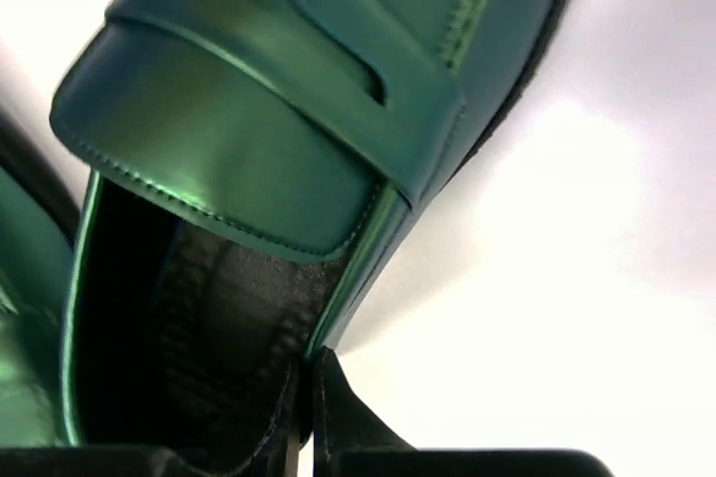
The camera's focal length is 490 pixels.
Assuming x increases rightward, does the green leather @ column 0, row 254 have a smaller x-coordinate than the image's centre pixel?
yes
To slide the glossy dark green loafer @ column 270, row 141 horizontally in the image until it touches the green leather, which way does the glossy dark green loafer move, left or right?
left
Compared with the green leather, does the glossy dark green loafer have more room between it and the photo's top edge?
no
